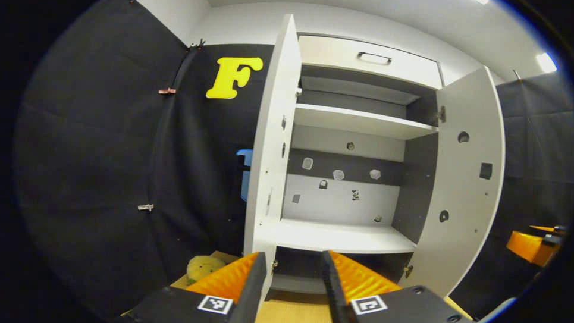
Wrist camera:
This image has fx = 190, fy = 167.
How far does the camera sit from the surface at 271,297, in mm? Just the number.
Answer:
556
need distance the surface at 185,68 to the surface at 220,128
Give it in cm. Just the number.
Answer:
52
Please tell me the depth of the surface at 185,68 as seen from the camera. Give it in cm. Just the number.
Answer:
90
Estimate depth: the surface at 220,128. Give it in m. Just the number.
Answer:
0.93
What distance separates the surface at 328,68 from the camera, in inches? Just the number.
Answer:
21
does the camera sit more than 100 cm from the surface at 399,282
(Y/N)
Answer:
N
